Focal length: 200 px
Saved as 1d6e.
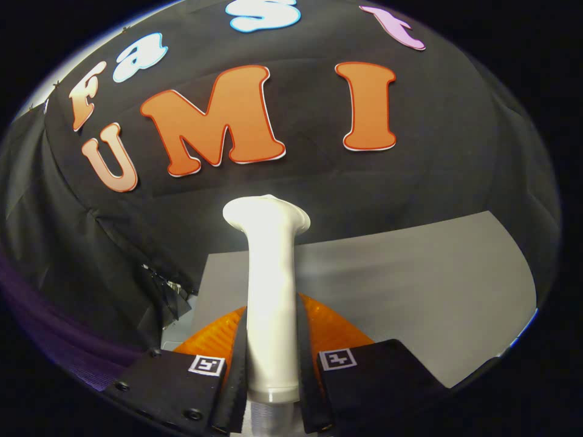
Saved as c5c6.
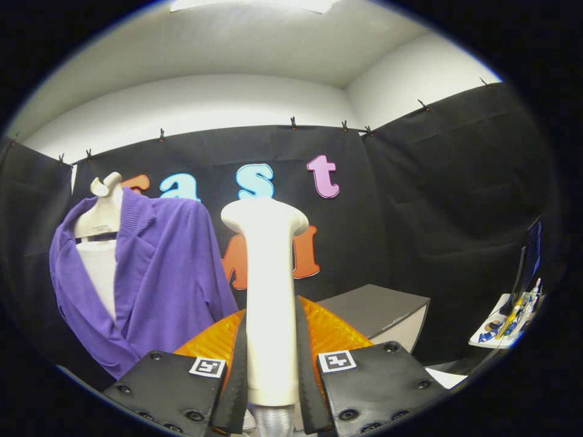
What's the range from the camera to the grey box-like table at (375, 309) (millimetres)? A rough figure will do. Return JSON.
{"value_mm": 518}
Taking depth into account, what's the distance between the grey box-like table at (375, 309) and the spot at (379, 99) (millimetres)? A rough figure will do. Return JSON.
{"value_mm": 2040}
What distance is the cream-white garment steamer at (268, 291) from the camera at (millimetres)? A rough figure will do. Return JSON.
{"value_mm": 122}
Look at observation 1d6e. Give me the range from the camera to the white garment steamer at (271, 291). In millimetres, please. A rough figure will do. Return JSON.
{"value_mm": 120}
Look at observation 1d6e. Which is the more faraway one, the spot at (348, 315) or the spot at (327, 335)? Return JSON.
{"value": "spot at (348, 315)"}
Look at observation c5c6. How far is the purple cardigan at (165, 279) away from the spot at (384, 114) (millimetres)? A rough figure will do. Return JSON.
{"value_mm": 2083}
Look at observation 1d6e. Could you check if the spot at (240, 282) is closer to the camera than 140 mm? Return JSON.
{"value": false}
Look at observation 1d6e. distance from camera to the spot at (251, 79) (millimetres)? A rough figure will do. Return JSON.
{"value_mm": 337}
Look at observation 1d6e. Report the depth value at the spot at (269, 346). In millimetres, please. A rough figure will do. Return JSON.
{"value_mm": 87}
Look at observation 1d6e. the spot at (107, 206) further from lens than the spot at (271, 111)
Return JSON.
{"value": true}
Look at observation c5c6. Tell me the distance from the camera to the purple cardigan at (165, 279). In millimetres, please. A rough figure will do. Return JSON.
{"value_mm": 247}
